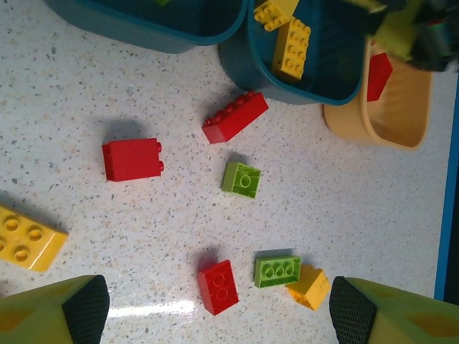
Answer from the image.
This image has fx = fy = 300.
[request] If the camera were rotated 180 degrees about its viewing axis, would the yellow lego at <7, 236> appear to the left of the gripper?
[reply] no
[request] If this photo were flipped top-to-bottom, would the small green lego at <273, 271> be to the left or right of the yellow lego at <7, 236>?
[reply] right
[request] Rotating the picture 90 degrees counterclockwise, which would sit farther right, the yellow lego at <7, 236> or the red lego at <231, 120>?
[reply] the yellow lego
